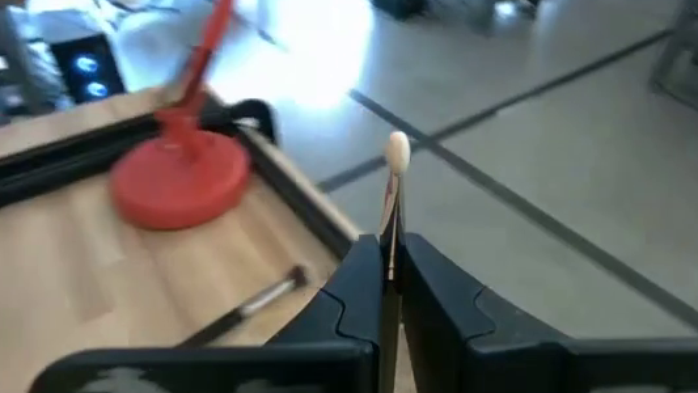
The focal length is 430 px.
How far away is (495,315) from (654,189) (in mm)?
2092

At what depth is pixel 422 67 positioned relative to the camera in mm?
2604

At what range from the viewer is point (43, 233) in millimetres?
432

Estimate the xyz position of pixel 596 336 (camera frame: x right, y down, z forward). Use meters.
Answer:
(0.742, 0.418, 1.269)

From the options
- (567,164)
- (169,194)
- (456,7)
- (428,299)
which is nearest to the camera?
(428,299)

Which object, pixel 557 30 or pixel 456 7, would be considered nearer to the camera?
pixel 557 30

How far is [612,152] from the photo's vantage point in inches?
76.35

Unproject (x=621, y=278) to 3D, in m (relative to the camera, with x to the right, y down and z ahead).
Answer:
(0.917, 0.275, 1.418)

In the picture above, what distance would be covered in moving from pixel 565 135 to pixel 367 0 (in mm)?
2184

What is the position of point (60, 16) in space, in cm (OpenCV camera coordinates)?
(-129.1, -80.7, 189.2)

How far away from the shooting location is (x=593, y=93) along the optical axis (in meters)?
2.35

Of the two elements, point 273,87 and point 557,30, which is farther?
point 557,30

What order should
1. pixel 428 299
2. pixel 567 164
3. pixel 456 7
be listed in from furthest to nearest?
pixel 456 7 > pixel 567 164 > pixel 428 299

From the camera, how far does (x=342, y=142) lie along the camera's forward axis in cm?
201.5

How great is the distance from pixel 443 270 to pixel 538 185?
1.86 meters

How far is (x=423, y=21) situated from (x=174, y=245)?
3.15 meters

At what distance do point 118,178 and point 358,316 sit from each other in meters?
0.46

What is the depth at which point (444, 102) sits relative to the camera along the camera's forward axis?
2.28 m

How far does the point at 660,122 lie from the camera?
212.3 cm

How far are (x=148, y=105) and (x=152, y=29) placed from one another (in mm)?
2841

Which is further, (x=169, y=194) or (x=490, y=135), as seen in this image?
(x=490, y=135)

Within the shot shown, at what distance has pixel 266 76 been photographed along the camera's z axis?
2.53 m

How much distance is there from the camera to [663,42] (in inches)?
112.91
